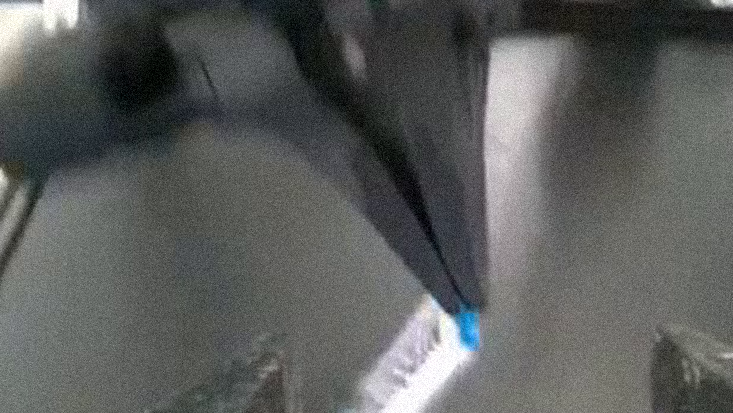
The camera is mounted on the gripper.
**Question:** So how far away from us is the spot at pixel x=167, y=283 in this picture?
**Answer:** 365 mm.

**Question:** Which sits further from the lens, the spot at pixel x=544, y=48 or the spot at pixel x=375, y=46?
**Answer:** The spot at pixel x=544, y=48.

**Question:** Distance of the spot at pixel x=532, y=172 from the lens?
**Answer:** 416 mm.

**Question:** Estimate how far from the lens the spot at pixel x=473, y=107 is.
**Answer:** 191 mm.

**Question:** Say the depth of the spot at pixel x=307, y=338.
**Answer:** 339 mm.

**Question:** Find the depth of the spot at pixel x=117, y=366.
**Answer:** 331 mm.

